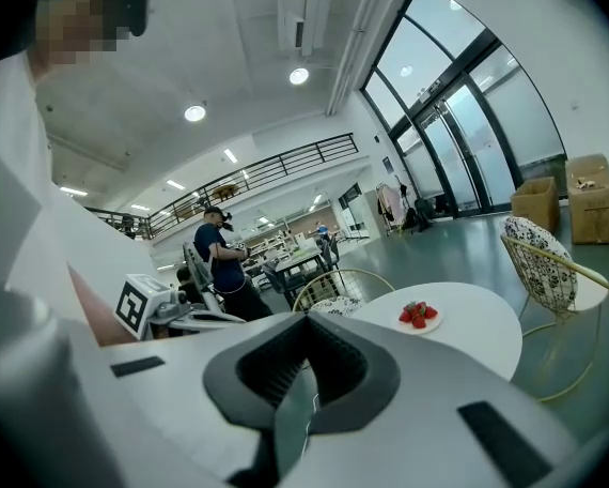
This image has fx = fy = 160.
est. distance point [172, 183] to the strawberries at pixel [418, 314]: 6.8 metres
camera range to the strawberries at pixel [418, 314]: 0.4 metres
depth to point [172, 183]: 4.5 metres
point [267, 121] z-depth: 4.3 metres
